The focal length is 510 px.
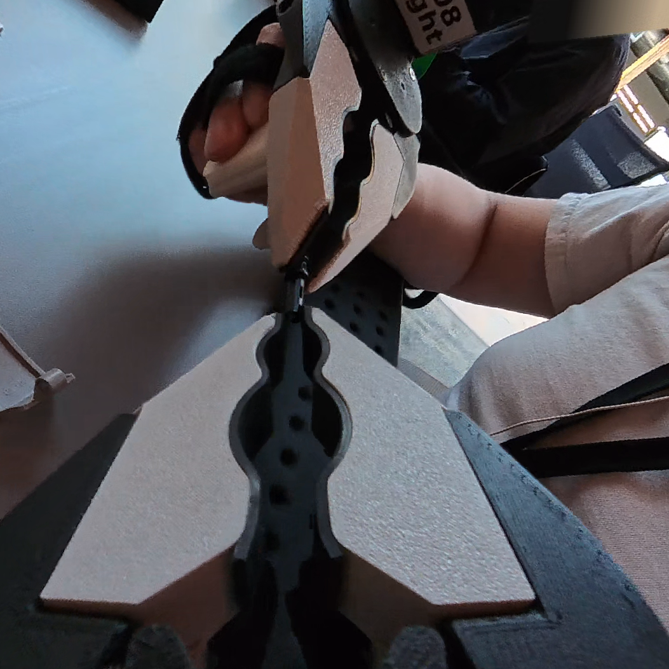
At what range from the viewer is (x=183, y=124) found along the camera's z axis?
24.8cm

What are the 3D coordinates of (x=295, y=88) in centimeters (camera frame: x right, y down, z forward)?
(-1.4, -7.9, 17.0)

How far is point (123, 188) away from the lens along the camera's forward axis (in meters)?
0.283

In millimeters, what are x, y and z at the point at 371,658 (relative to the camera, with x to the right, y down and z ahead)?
(14, 132, 201)

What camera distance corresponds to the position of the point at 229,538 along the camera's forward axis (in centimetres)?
7.0

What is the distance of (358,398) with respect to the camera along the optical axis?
9.9 centimetres

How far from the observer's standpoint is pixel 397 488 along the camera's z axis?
0.079 meters

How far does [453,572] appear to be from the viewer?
0.221ft

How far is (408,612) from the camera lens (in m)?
0.064

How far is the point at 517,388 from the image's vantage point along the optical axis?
1.044 ft

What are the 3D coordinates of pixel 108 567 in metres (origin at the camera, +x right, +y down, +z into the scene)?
(-0.031, 0.031, 0.065)

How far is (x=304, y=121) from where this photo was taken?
0.167m
